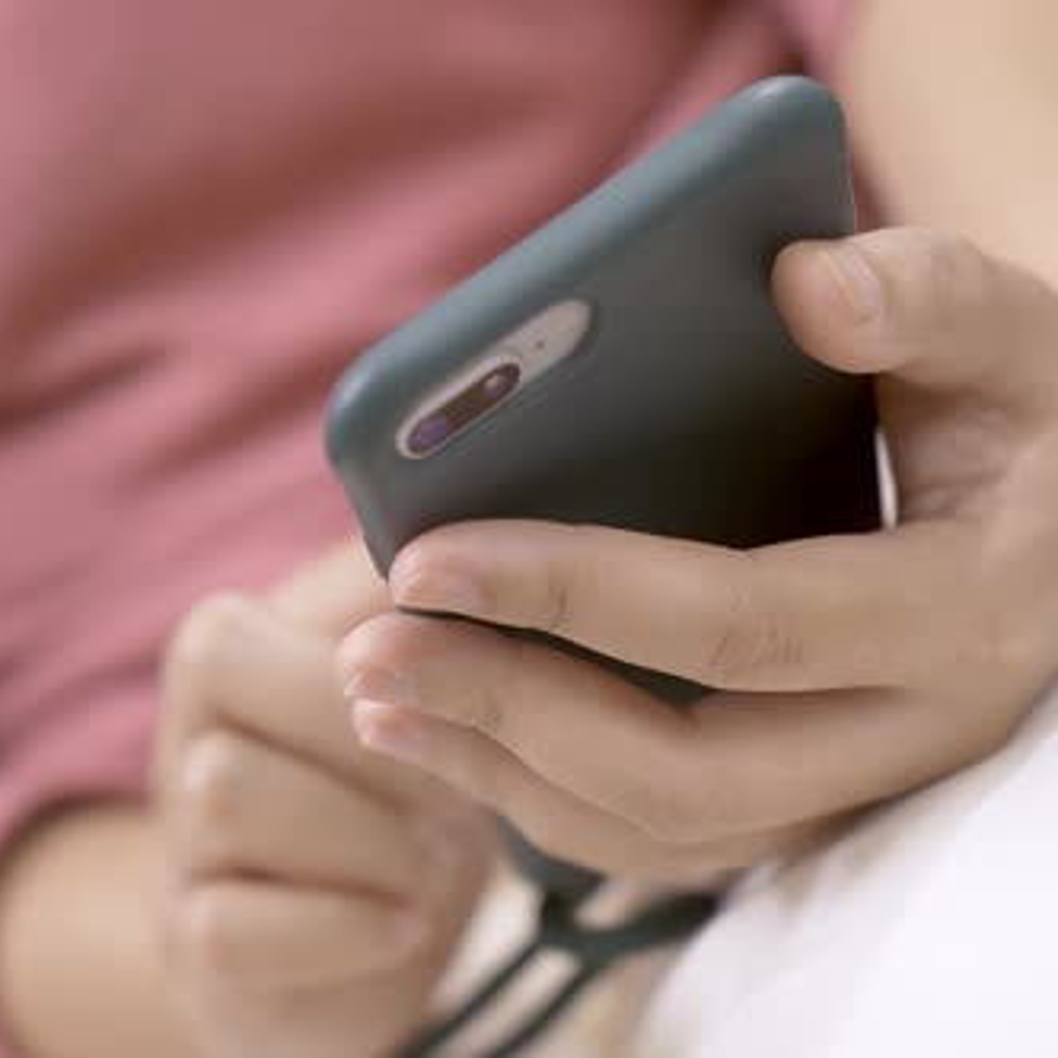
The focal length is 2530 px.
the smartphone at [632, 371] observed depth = 13.7in
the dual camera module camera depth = 13.0in
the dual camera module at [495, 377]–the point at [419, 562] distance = 1.0in
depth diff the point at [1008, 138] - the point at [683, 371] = 3.1in
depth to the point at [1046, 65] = 17.2in
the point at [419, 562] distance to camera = 13.0in
